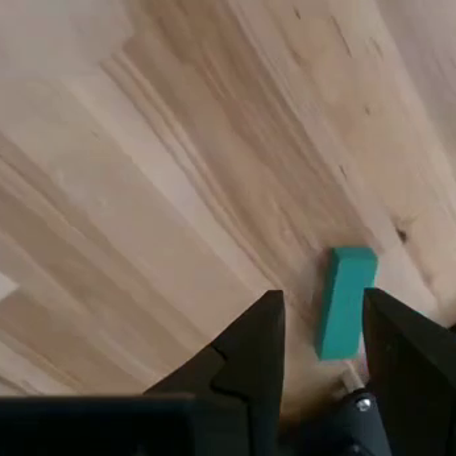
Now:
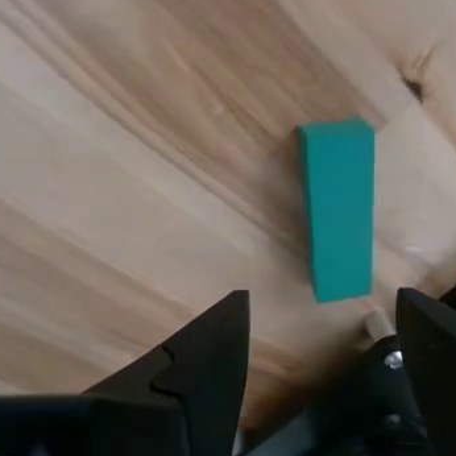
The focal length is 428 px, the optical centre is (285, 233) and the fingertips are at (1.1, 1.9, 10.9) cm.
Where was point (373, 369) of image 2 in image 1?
[345, 412]
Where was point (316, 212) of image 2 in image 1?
[335, 303]
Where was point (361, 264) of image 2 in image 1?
[353, 335]
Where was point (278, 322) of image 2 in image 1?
[287, 371]
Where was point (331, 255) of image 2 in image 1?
[338, 329]
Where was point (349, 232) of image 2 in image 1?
[352, 316]
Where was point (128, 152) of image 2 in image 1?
[226, 249]
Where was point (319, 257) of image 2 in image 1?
[330, 330]
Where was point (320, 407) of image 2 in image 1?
[302, 440]
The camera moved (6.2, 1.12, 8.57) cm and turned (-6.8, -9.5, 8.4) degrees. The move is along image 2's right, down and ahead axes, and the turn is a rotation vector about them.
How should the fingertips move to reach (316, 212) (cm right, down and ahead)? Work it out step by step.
Match in image 1: (335, 303)
Lens distortion: small
With the camera's turn undone = (335, 303) rotated by (6.8, 9.5, -8.4) degrees = (414, 240)
Disparity in x = 414 - 316 = 98 px
Pixels from centre = 414 - 285 = 129 px
Depth = (focal length * move right - pixels from centre * move ahead) / disparity = (428 * 6.2 - 129 * 8.57) / 98 = (2653.6 - 1105.53) / 98 = 1548.07 / 98 = 15.8 cm
Right of the camera = (x - centre x) * depth / focal length = (316 - 285) * 15.8 / 428 = 1.1 cm
Down from the camera = (y - centre y) * depth / focal length = (212 - 233) * 15.8 / 428 = -0.8 cm
From the fingertips = (right, down, depth) - fingertips = (1.1, -0.8, 15.8) - (1.1, 1.9, 10.9) = (0.0, -2.7, 4.9) cm
Is that point where the fingertips would close? no
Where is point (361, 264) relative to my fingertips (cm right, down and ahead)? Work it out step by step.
Match in image 1: (353, 335)
Lens distortion: small
With the camera's turn undone = (353, 335) rotated by (6.8, 9.5, -8.4) degrees = (437, 269)
Disparity in x = 437 - 361 = 76 px
Pixels from centre = 437 - 285 = 152 px
Depth = (focal length * move right - pixels from centre * move ahead) / disparity = (428 * 6.2 - 152 * 8.57) / 76 = (2653.6 - 1302.64) / 76 = 1350.96 / 76 = 17.8 cm
Right of the camera = (x - centre x) * depth / focal length = (361 - 285) * 17.8 / 428 = 3.2 cm
Down from the camera = (y - centre y) * depth / focal length = (264 - 233) * 17.8 / 428 = 1.3 cm
From the fingertips = (right, down, depth) - fingertips = (3.2, 1.3, 17.8) - (1.1, 1.9, 10.9) = (2.1, -0.6, 6.9) cm
Is that point where the fingertips would close? no
